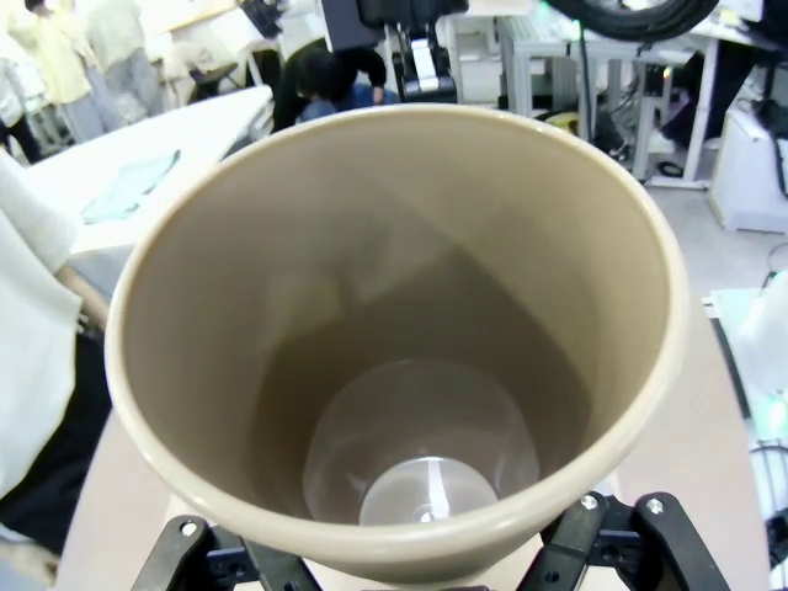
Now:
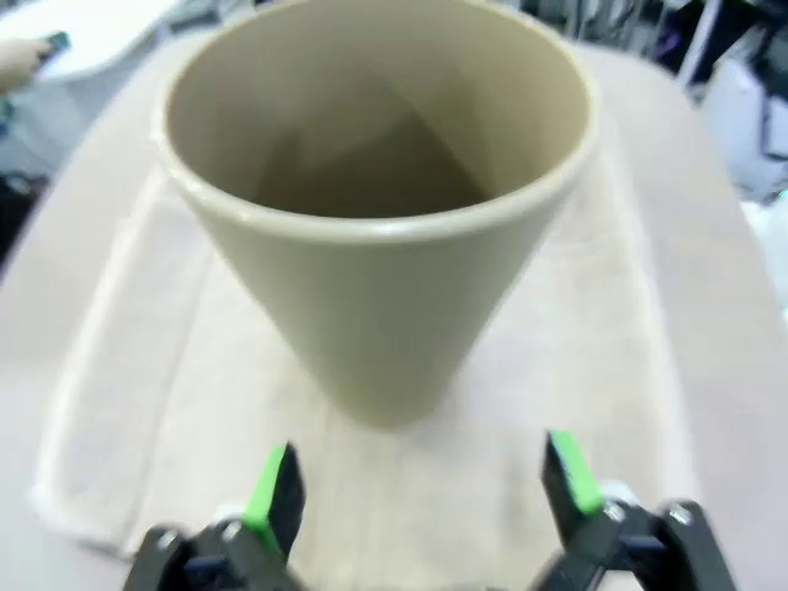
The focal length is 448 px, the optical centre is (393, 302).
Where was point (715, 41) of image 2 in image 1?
[720, 92]
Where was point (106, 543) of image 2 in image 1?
out of view
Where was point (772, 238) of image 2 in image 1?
[764, 327]
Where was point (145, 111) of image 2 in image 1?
hidden
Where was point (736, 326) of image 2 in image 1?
[692, 452]
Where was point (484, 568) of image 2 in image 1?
out of view
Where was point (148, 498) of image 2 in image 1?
out of view
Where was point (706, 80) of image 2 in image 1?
[719, 134]
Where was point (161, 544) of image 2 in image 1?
on the gripper
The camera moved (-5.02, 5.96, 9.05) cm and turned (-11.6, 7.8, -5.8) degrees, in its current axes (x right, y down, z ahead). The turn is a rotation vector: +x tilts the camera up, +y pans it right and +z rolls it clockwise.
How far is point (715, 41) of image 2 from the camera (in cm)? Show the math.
Same point in image 1: (720, 92)
Lens distortion: too large to triangulate
Depth ~ 129.7 cm
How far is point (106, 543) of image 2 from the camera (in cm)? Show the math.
Same point in image 1: out of view, so can't triangulate
Depth ~ 15.6 cm
